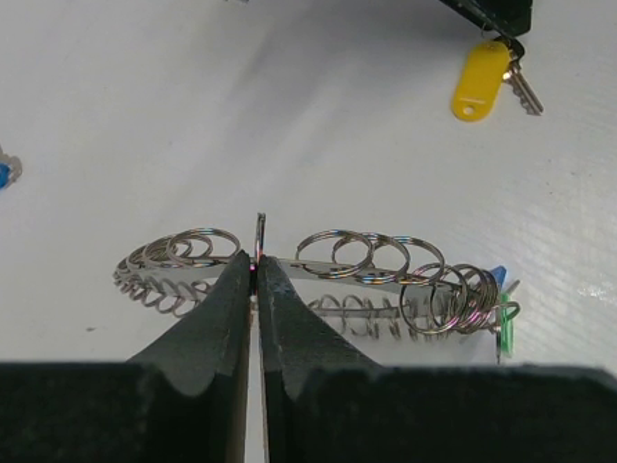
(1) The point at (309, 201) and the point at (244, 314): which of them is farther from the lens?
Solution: The point at (309, 201)
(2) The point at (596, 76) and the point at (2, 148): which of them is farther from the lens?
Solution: The point at (2, 148)
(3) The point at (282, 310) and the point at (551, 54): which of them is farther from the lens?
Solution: The point at (551, 54)
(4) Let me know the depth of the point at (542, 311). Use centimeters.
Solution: 27.3 centimetres
